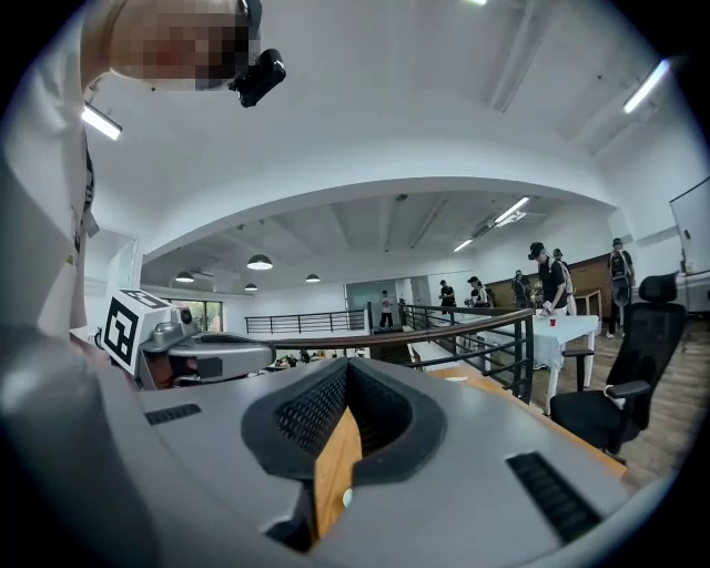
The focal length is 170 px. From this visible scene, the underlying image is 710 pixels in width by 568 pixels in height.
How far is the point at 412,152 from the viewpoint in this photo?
1.250 metres

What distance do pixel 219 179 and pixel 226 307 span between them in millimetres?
7605

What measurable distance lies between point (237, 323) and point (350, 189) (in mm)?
8626

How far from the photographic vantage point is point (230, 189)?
4.741ft

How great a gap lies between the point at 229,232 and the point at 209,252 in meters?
2.109

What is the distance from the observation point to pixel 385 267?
21.502 ft

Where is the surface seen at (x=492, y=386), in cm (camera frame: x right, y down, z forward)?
(68.7, 53.1, 60.6)

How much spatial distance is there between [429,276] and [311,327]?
18.302 feet

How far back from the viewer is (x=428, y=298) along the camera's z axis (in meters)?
6.172

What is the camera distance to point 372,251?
6.728 m

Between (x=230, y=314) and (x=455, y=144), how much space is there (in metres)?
9.586

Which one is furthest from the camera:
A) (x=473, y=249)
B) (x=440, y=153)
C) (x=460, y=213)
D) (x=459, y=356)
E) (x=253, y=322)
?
(x=253, y=322)

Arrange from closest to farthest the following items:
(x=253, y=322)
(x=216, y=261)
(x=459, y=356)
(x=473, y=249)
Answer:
(x=459, y=356), (x=216, y=261), (x=473, y=249), (x=253, y=322)

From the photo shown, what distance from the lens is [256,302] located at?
738.6 centimetres

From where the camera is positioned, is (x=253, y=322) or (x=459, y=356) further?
(x=253, y=322)

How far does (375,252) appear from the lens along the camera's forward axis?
6701 millimetres

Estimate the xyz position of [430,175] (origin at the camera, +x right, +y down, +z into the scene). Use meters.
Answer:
(0.645, -0.862, 1.192)

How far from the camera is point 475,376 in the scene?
74.5 centimetres

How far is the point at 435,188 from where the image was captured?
1331 mm

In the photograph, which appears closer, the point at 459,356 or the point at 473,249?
the point at 459,356

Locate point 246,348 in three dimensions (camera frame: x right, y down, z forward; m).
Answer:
(-0.118, 0.077, 0.160)

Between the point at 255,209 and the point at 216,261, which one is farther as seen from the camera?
the point at 216,261

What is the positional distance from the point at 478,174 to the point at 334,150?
4.376 feet
